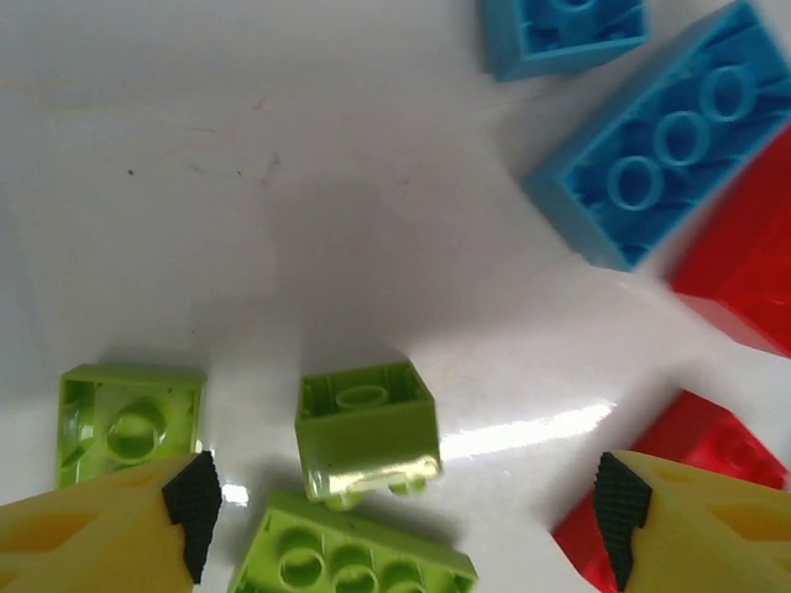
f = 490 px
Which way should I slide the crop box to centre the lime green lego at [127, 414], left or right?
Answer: left
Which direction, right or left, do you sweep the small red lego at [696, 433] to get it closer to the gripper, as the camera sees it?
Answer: left
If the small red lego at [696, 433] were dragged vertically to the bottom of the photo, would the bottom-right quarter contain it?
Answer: yes
